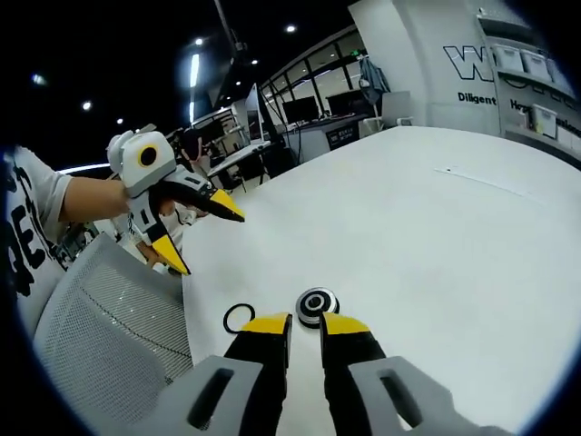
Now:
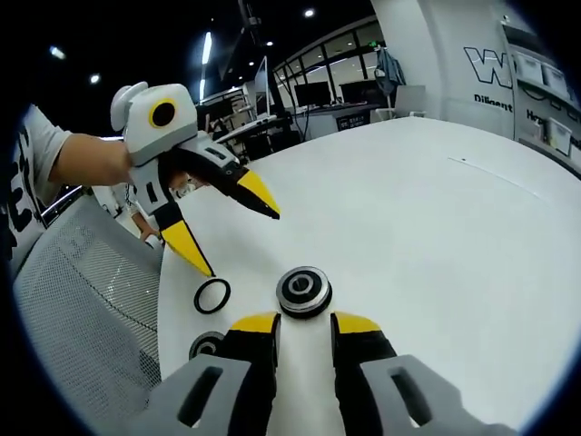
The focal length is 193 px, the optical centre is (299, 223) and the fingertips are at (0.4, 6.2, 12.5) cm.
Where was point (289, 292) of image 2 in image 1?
[306, 308]
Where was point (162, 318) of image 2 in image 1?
[193, 343]
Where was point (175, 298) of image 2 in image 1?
[203, 324]
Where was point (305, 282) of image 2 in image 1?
[318, 300]
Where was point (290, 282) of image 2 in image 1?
[306, 300]
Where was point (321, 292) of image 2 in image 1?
[331, 307]
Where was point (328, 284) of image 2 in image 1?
[335, 300]
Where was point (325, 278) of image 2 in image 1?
[333, 295]
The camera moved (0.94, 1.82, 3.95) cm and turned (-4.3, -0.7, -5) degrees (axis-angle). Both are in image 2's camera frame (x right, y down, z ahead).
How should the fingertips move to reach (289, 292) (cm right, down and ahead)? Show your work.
In image 1: (306, 308)
Lens distortion: small
Corrected for the turn = (306, 308) rotated by (4.3, 0.7, 5) degrees = (302, 292)
Parallax in x = 302 − 289 = 13 px
Pixels from centre = 302 − 299 = 3 px
Depth = (focal length × move right − pixels from centre × move ahead) / parallax = (193 × 0.94 − 3 × 3.95) / 13 = (181.42 − 11.85) / 13 = 169.57 / 13 = 13.0 cm
Right of the camera ≈ -0.7 cm
Down from the camera ≈ 4.9 cm
Offset = (right, down, depth) − fingertips = (-0.7, 4.9, 13.0) − (0.4, 6.2, 12.5) = (-1.1, -1.3, 0.5) cm
Between the fingers? maybe
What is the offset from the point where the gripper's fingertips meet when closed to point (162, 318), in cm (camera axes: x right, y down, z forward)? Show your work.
In image 1: (193, 343)
Lens distortion: too large to triangulate
Depth by eye ≈ 15.6 cm
Right of the camera ≈ -15.5 cm
Down from the camera ≈ 10.8 cm
Offset = (right, down, depth) − fingertips = (-15.5, 10.8, 15.6) − (0.4, 6.2, 12.5) = (-15.9, 4.6, 3.1) cm
Between the fingers? no
